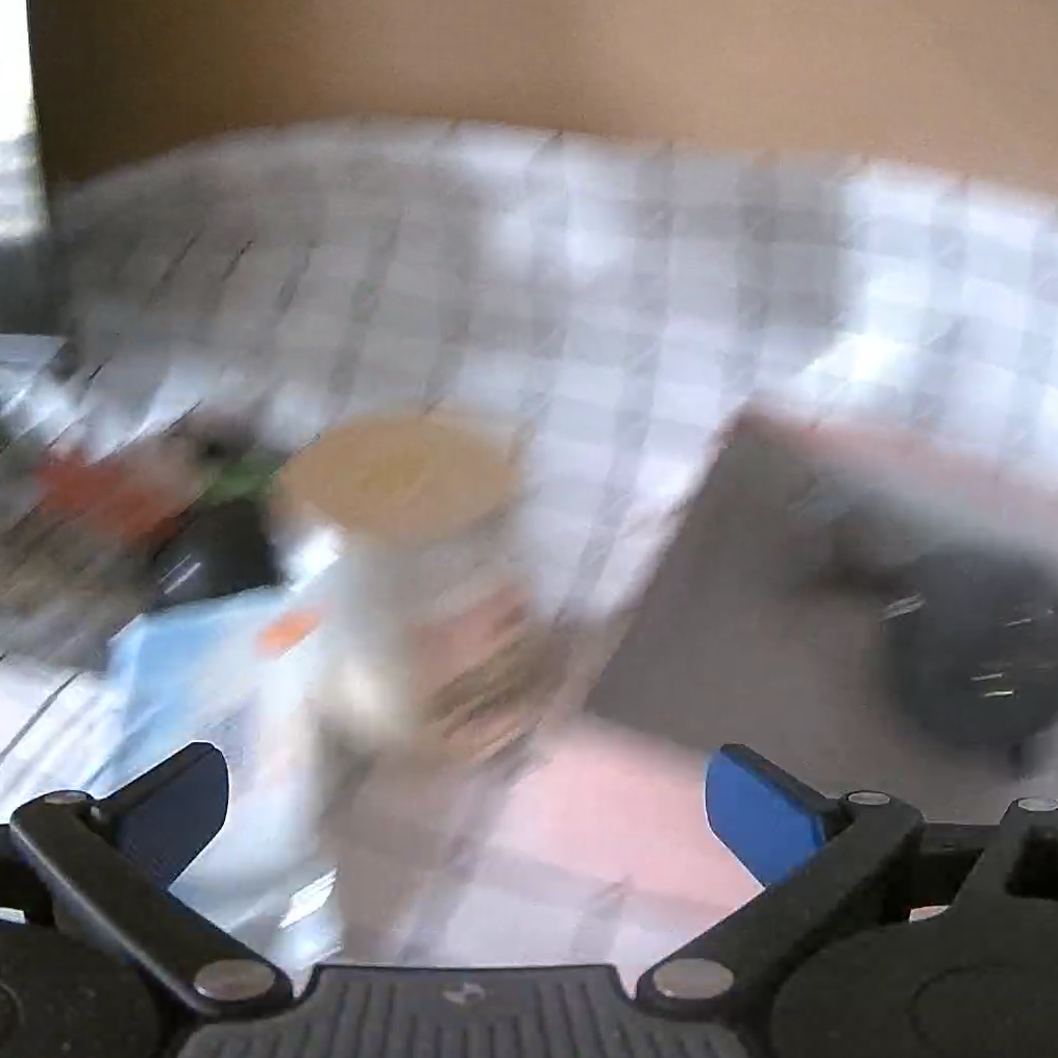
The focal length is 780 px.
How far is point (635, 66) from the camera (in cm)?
29.2
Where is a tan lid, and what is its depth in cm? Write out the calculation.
Pixel: (387, 478)
Edge pixels: (278, 479), (518, 479)
Size in pixels = 518 - 278 = 240 px
True size ~ 6.9 cm
Depth = focal length * true size / size in pixels = 780 * 6.9 / 240 = 22.4 cm
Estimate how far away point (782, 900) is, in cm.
6.6
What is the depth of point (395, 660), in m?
0.23
